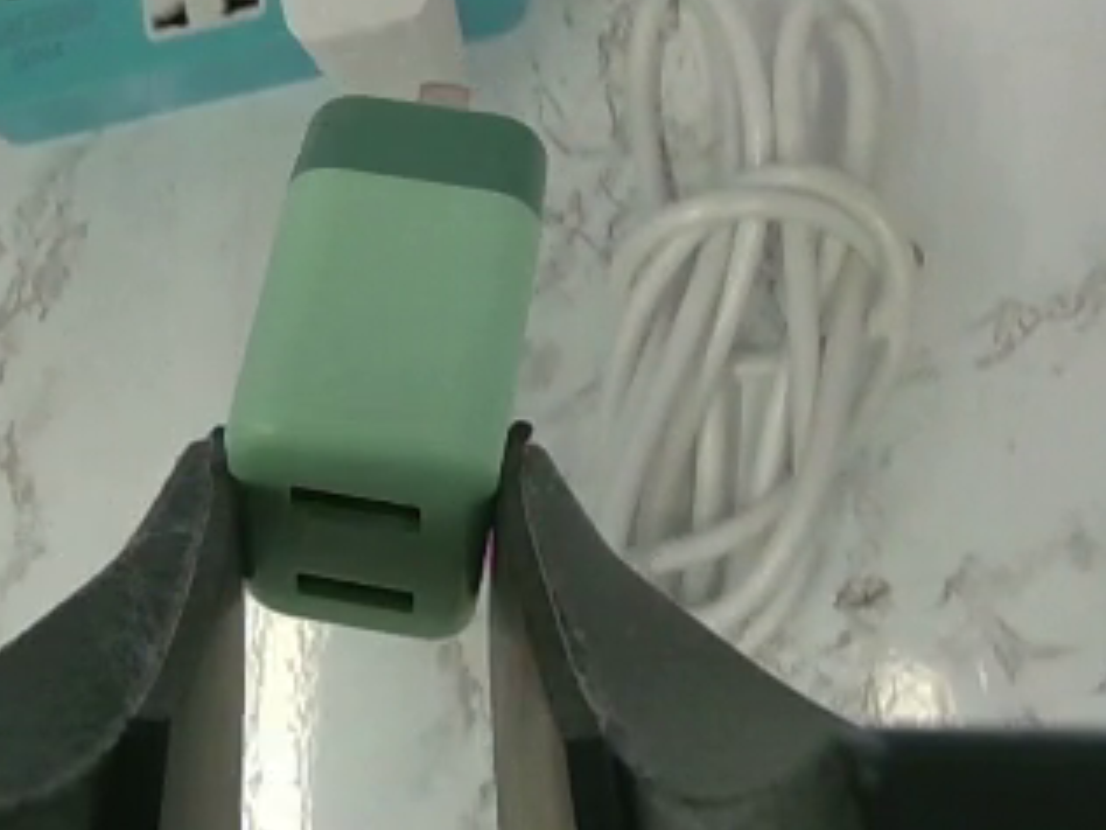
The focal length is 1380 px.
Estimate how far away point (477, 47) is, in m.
0.371
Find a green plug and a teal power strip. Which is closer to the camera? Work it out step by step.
Green plug: pixel (372, 411), depth ≈ 12.6 cm
Teal power strip: pixel (124, 15), depth ≈ 36.3 cm
Compare the depths: 12.6 < 36.3
Closer: green plug
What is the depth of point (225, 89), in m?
0.379
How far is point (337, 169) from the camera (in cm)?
14.2
